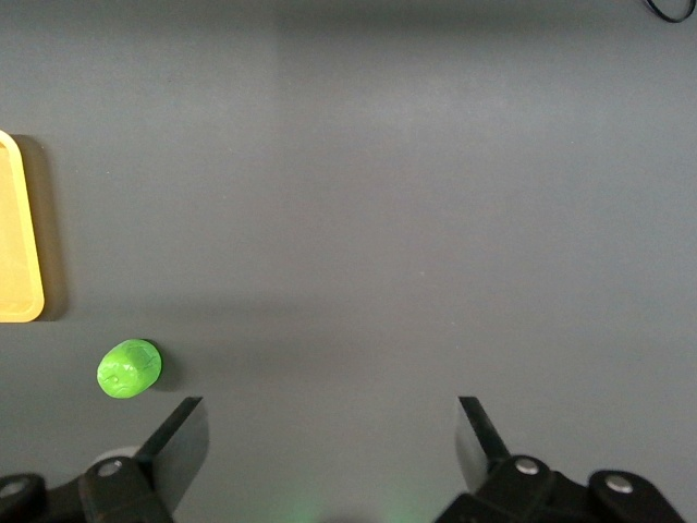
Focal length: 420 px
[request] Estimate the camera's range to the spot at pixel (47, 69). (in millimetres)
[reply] About 552 mm
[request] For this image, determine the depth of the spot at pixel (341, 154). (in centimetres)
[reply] About 56.5 cm
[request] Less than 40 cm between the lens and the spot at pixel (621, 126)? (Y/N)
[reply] N
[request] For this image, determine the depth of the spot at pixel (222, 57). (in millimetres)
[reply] About 544 mm
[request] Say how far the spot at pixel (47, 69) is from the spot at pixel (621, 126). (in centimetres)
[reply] About 76.1 cm
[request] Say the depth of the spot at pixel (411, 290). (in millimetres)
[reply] About 600 mm
